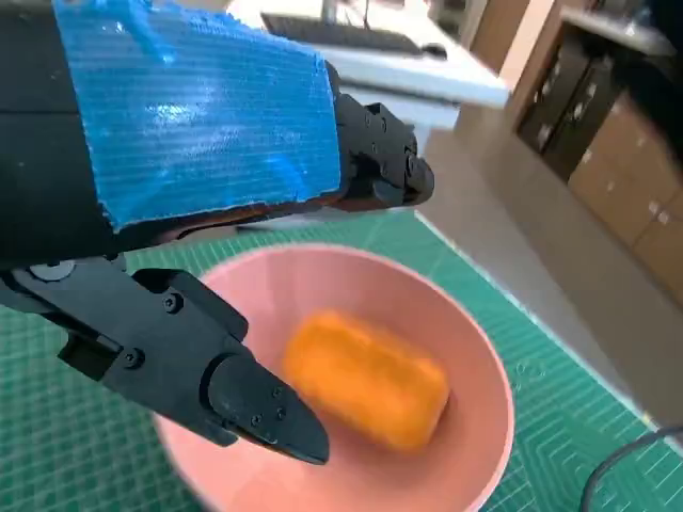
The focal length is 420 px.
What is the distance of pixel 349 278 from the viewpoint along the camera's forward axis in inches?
12.48

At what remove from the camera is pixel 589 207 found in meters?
2.59

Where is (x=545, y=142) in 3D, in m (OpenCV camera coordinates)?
(1.520, -0.861, 3.073)

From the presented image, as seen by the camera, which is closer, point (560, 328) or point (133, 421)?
point (133, 421)

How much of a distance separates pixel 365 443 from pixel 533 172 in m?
3.07

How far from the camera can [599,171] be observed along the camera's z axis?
2547mm

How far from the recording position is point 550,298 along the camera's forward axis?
1.82 metres

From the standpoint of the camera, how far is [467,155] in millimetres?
2951

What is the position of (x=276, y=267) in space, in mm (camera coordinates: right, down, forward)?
(-44, 6, 290)

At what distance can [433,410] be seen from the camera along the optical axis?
0.837 ft

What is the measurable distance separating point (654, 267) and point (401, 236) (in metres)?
2.22

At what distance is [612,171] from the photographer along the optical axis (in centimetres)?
244.9

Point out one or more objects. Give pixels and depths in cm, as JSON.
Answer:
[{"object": "bowl", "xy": [486, 362], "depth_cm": 26.4}]

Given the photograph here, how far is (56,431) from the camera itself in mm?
265

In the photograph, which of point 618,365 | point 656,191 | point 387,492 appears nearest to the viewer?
point 387,492

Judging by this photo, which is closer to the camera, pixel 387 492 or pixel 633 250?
pixel 387 492

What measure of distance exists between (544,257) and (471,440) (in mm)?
2073

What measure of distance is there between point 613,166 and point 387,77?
2.03m
